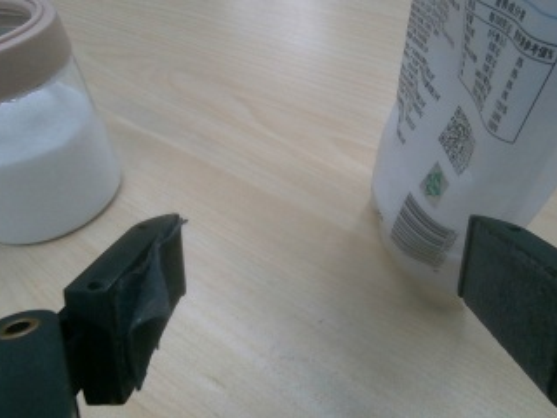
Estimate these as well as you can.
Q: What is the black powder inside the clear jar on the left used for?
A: The powder in the jar is white, not black, and the photo doesn't show what it's used for.
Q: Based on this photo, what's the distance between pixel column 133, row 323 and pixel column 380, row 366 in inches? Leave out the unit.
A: 4.3
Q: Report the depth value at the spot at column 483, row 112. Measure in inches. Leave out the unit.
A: 4.3
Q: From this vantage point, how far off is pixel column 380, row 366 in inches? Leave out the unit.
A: 5.7
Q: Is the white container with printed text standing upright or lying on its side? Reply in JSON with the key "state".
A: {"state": "upright"}
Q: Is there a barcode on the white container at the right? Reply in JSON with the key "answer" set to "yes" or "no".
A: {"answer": "yes"}
